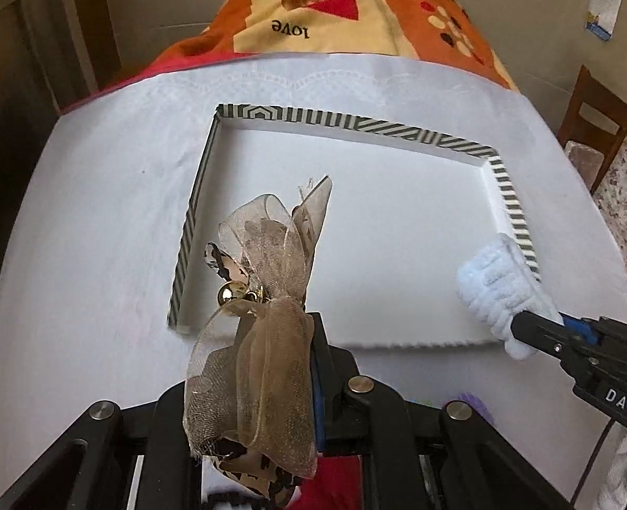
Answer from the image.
Say the depth of pixel (248, 227). (Unit: cm) Use a full sentence.
Pixel (248, 227) lies at roughly 11.8 centimetres from the camera.
Estimate depth: pixel (199, 382). (Unit: cm) Use a full sentence.
The estimated depth of pixel (199, 382) from the camera is 7.2 centimetres.
Is pixel (294, 94) more remote from the camera than pixel (92, 181)? (Y/N)
Y.
How far into the scene is pixel (337, 36), counting from the camera? (Unit: cm) Use a full sentence.
From the lens, pixel (337, 36) is about 36.5 centimetres away.
What's nearer the camera in this picture, pixel (269, 417) or pixel (536, 83)? Use a full sentence.
Between pixel (536, 83) and pixel (269, 417), the nearer to the camera turns out to be pixel (269, 417).
how far away is pixel (269, 417) from pixel (199, 382)
(Unit: cm) Use a full sentence.
Measured point to point, pixel (199, 382) and pixel (269, 417) are 2.0 centimetres apart.
